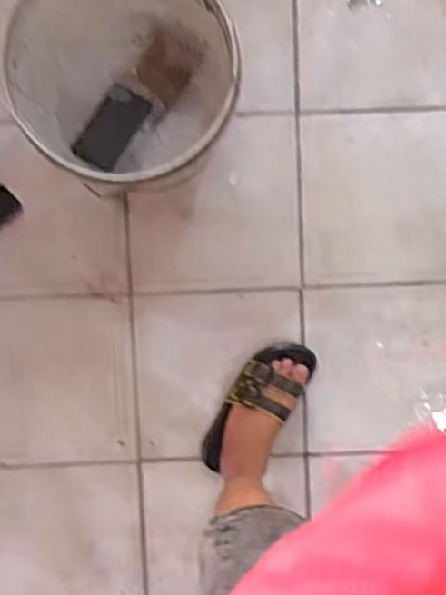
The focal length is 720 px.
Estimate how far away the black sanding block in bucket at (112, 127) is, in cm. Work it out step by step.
Edges: (137, 91), (87, 166)
Real size ≈ 13.6 cm
Apparent size = sqrt((137 - 87)^2 + (166 - 91)^2) = 90 px
Distance = focal length * real size / apparent size = 720 * 13.6 / 90 = 108.8 cm
